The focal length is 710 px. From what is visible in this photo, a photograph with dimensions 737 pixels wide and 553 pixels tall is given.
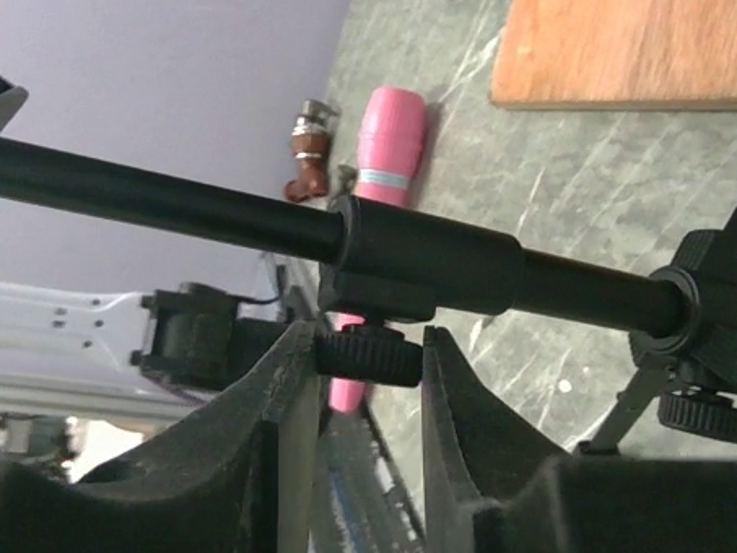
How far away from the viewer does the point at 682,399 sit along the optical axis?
0.572 ft

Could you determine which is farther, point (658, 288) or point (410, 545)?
point (410, 545)

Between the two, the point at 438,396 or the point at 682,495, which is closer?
the point at 682,495

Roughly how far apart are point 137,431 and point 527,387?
0.62 m

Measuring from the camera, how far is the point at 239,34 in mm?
812

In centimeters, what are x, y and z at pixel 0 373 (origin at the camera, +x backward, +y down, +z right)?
(-80.6, 10.7, -40.9)

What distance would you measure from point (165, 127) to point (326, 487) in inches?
19.20

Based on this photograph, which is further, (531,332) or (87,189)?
(531,332)

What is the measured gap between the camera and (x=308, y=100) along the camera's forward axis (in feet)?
2.54

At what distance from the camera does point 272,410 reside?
0.314 feet

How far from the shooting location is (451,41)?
502 millimetres

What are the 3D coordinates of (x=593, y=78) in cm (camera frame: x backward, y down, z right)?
(-31.3, -9.0, 10.2)

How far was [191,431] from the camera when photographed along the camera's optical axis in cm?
9.0

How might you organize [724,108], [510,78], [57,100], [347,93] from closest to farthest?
[724,108] → [510,78] → [347,93] → [57,100]

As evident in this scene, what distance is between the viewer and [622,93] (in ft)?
0.96

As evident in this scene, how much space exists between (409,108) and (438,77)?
0.04 metres

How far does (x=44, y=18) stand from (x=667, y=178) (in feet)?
2.35

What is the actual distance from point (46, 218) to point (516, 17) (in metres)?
0.66

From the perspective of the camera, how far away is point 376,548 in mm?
453

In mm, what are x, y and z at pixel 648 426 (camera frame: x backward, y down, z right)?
(-263, 57, 106)

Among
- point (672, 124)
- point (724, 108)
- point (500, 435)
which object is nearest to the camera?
point (500, 435)

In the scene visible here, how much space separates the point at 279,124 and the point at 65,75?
0.794 feet

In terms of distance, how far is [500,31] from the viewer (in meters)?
0.43
